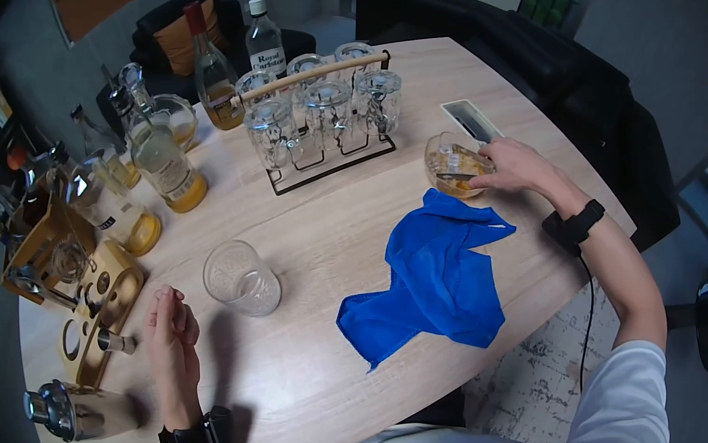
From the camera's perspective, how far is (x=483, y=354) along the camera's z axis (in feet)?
1.125

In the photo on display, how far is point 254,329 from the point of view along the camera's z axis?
0.378 metres

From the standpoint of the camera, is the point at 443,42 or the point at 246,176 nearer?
the point at 246,176

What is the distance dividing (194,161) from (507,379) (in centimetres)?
133.5

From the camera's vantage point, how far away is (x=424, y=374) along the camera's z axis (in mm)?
337

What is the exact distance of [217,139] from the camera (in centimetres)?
57.4

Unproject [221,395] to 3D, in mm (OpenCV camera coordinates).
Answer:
(-198, 241, 333)

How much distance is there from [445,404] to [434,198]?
1.233 feet

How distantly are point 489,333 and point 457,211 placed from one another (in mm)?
183

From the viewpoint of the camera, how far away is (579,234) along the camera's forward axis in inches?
10.99

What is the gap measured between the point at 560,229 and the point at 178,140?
69.8cm

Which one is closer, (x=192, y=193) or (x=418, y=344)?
(x=418, y=344)

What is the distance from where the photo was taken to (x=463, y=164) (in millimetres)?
484

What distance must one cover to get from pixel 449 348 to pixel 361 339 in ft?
0.398

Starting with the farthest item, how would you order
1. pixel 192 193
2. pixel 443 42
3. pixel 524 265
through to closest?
pixel 443 42, pixel 192 193, pixel 524 265

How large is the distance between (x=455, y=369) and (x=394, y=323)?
4.25 inches

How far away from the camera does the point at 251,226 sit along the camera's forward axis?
17.92 inches

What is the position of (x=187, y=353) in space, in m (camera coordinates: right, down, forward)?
(-0.199, 0.146, 0.273)

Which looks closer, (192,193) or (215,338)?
(215,338)

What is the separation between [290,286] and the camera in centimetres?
40.8

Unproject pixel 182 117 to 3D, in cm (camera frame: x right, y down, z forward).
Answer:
(-36.7, -22.5, 51.2)

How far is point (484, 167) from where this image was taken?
0.483 metres

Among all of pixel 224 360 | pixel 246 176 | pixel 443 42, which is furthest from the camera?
pixel 443 42
